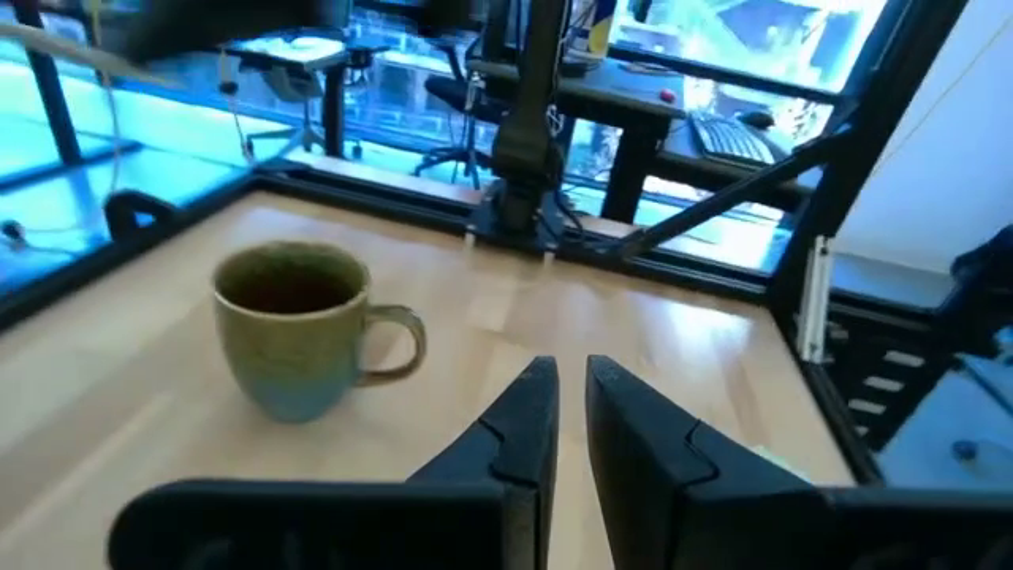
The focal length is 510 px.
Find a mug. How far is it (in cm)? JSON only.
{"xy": [293, 325], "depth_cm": 31.3}
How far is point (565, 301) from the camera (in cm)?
59.7
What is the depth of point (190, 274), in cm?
51.5
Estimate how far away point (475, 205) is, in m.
0.749
